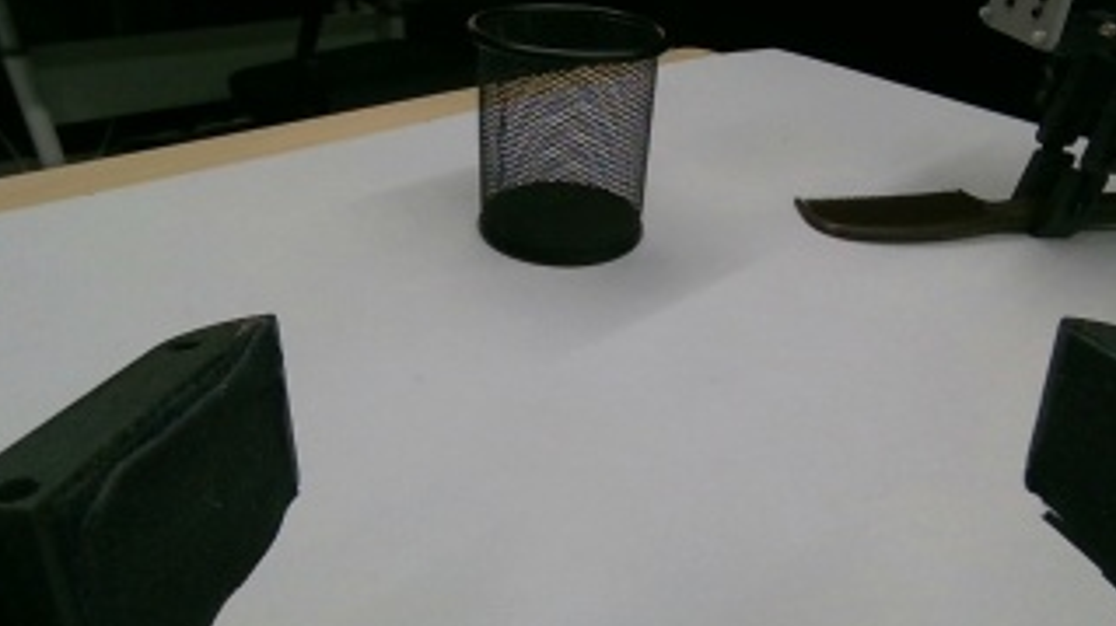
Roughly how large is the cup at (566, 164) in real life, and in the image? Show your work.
True span ≈ 12.7 cm
Opposite edges: (566, 5), (566, 264)
Apparent span = 264 - 5 = 259 px
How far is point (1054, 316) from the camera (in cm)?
35.8
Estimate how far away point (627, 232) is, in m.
0.37
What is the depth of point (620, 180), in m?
0.34
